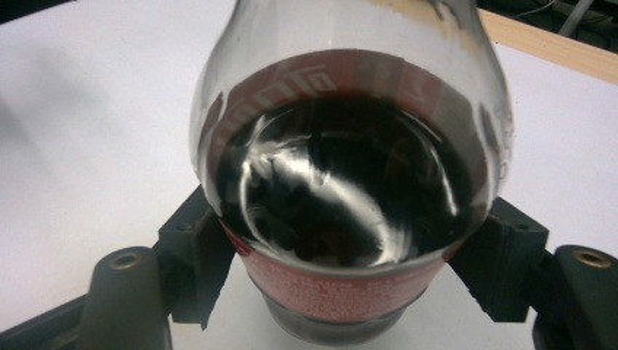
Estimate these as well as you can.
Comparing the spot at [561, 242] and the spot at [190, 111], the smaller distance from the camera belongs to the spot at [561, 242].
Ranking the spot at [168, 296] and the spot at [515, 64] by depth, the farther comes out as the spot at [515, 64].
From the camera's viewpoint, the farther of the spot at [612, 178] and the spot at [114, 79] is the spot at [114, 79].
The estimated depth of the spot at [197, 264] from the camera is 7.1 centimetres.
